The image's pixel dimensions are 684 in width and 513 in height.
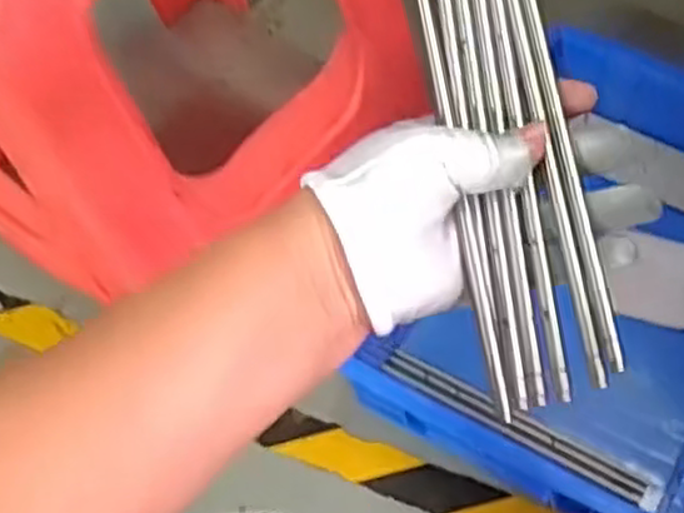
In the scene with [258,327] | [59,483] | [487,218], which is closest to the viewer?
[59,483]

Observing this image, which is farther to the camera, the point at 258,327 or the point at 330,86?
the point at 330,86

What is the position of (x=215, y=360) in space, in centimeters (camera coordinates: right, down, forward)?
(-4.3, 3.8, 33.3)

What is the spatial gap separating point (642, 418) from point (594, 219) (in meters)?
0.438

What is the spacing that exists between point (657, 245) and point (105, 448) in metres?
0.617

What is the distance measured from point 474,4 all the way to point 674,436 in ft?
1.603

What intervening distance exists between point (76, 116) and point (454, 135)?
0.298 metres

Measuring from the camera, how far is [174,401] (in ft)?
1.066

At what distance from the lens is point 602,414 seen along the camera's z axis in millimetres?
749

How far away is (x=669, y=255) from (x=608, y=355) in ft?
1.594

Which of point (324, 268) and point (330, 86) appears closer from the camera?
point (324, 268)

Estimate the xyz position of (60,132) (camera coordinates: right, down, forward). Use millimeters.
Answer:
(-161, -74, 570)

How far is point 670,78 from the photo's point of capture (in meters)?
0.754

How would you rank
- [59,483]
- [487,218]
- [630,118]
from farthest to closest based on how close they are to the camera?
[630,118] > [487,218] > [59,483]

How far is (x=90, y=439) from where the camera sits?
0.311 m

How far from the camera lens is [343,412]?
79.5 cm

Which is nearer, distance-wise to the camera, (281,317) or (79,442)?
(79,442)

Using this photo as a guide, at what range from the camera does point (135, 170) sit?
2.063ft

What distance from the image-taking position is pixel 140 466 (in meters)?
0.315

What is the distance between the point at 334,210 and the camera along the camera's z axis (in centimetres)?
34.4

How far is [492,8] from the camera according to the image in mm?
395

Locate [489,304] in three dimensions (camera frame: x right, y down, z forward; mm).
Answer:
(65, 21, 378)

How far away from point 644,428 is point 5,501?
579mm
